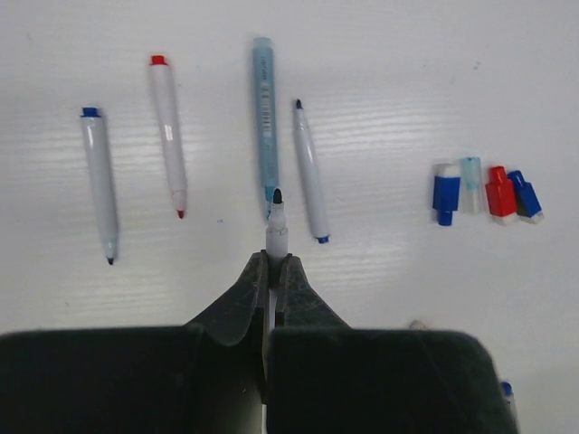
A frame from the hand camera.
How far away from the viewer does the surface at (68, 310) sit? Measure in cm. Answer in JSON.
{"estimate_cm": 21.0}
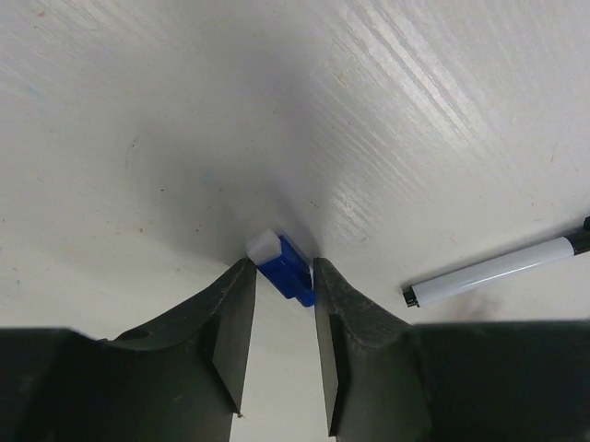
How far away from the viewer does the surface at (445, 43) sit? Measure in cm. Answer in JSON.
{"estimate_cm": 10.3}
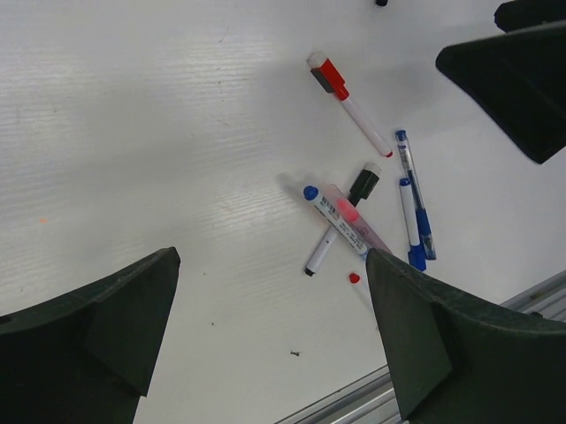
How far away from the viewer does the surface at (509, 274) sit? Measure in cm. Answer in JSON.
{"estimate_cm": 46.2}
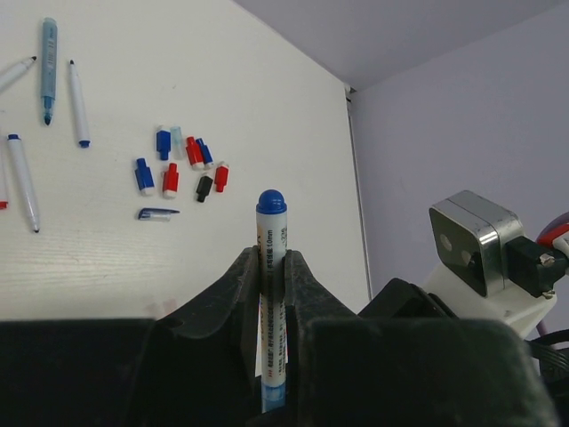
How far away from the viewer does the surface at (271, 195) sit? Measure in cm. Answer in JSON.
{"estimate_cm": 12.8}
